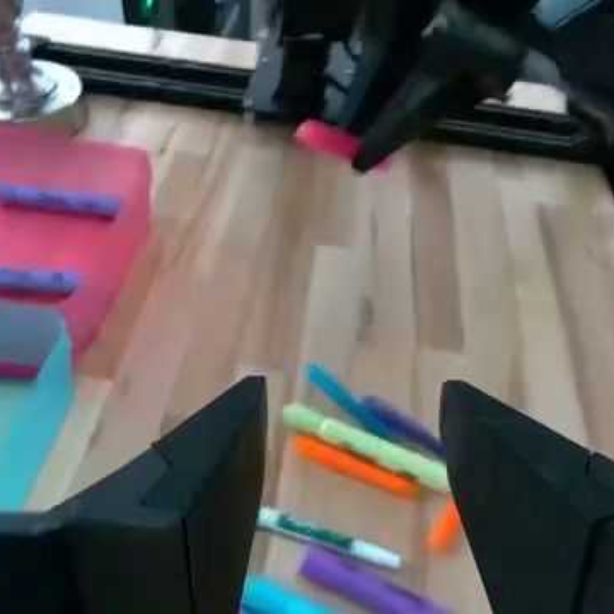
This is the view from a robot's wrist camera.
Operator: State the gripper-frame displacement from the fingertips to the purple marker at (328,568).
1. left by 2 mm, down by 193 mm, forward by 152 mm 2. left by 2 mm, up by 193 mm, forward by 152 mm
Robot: 1. left by 2 mm, down by 193 mm, forward by 152 mm
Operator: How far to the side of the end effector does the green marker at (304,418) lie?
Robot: left by 17 mm
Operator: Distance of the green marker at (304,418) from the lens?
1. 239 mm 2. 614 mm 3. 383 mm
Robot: 3. 383 mm
